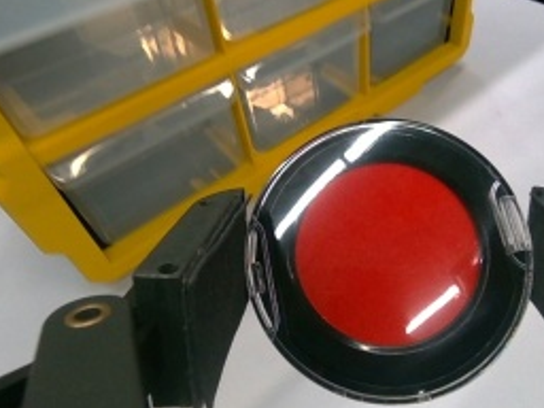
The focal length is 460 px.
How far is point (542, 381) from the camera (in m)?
0.26
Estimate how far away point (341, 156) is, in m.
0.09
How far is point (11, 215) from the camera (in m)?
0.24
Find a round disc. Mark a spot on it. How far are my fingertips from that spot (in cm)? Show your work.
Where the fingertips would meet: at (380, 219), depth ≈ 11.2 cm
Round disc: at (389, 258), depth ≈ 8.3 cm
Forward = object depth − fingertip depth = 8.3 − 11.2 = -2.9 cm
Right of the fingertips ≈ -0.1 cm
Down from the fingertips ≈ 0.5 cm
Total distance = √(forward² + right² + down²) = √((-2.9)² + (-0.1)² + 0.5²) = 2.9 cm
